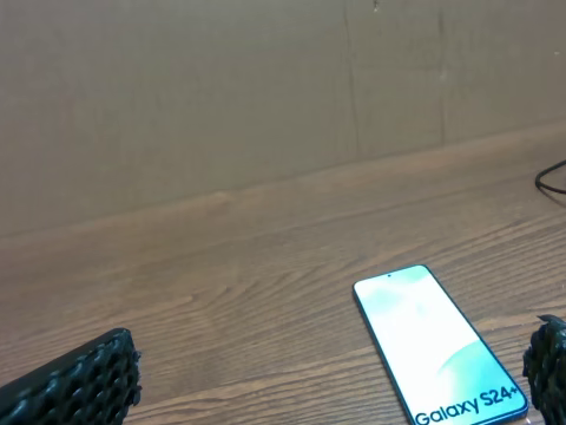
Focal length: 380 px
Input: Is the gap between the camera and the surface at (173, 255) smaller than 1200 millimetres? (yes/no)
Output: yes
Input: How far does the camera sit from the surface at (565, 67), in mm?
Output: The surface at (565, 67) sits about 588 millimetres away.
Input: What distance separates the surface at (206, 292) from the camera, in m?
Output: About 0.400 metres from the camera.
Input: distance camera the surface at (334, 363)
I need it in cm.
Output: Around 28.8 centimetres.
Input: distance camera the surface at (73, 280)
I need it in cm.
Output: The depth is 47.4 centimetres.
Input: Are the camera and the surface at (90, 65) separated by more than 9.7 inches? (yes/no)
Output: yes
